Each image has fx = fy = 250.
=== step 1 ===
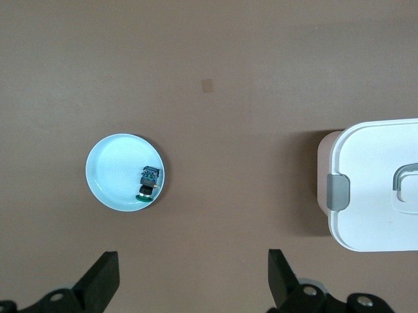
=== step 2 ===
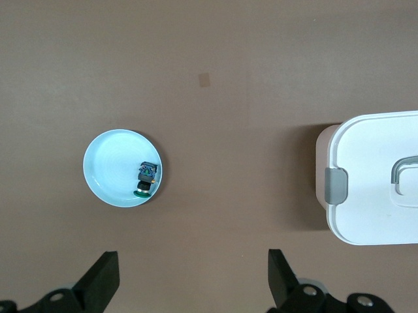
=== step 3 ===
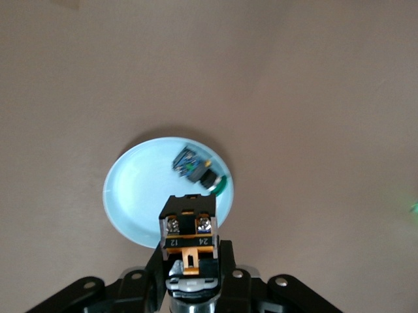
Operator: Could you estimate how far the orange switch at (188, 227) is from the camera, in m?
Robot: The orange switch at (188, 227) lies at roughly 0.126 meters from the camera.
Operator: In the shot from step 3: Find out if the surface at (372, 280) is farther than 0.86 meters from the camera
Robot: no
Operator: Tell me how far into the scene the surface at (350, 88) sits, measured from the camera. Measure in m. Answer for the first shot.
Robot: The surface at (350, 88) lies at roughly 0.557 meters from the camera.
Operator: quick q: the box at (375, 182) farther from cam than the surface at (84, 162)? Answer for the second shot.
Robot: no
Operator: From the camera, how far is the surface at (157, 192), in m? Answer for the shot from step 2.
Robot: The surface at (157, 192) sits 0.611 meters from the camera.
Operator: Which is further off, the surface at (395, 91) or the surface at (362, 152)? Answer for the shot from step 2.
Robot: For the surface at (395, 91) versus the surface at (362, 152), the deeper object is the surface at (395, 91).
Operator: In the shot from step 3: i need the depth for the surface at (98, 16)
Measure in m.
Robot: The camera depth at the surface at (98, 16) is 0.290 meters.
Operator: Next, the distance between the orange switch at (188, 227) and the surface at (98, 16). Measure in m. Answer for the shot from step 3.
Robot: The distance of the orange switch at (188, 227) from the surface at (98, 16) is about 0.285 meters.
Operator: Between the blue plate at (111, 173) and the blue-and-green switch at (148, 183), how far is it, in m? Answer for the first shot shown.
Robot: The distance from the blue-and-green switch at (148, 183) to the blue plate at (111, 173) is 0.104 meters.
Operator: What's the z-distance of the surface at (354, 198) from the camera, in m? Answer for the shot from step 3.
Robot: The photo places the surface at (354, 198) at a depth of 0.450 meters.
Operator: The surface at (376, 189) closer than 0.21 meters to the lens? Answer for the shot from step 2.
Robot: no
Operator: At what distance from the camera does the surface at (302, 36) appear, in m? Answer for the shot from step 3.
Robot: From where the picture was taken, the surface at (302, 36) is about 0.334 meters away.
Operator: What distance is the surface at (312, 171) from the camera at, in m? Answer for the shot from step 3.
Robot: The camera sees the surface at (312, 171) at a depth of 0.415 meters.
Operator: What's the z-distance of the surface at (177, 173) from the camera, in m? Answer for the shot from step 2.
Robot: From the lens, the surface at (177, 173) is about 0.601 meters away.
